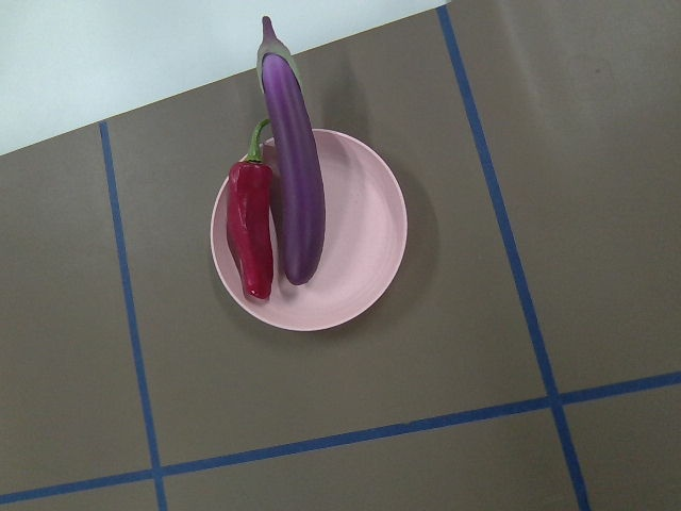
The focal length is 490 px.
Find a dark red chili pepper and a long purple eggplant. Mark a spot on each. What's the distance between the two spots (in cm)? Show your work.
Dark red chili pepper: at (249, 175), depth ≈ 48.2 cm
Long purple eggplant: at (303, 217), depth ≈ 46.2 cm
Offset in the image plane ≈ 6.9 cm
Depth offset = 48.2 - 46.2 = 2.0 cm
Distance = √(offset in the image plane² + depth offset²) = √(6.9² + 2.0²) = 7.2 cm
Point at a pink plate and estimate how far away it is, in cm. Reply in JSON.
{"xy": [365, 240], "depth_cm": 49.3}
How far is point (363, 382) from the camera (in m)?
0.481
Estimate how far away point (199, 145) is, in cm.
54.8
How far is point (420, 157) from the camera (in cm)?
49.1
